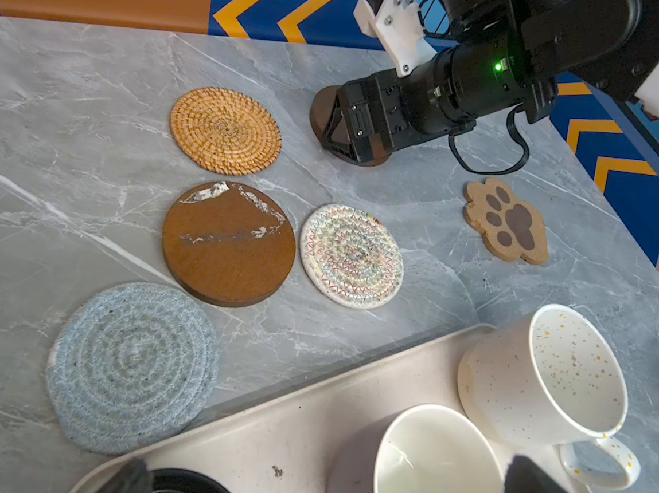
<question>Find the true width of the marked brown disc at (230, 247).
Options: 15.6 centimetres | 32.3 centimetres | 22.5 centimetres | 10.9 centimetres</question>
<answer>10.9 centimetres</answer>
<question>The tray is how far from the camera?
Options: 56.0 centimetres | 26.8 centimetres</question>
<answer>26.8 centimetres</answer>
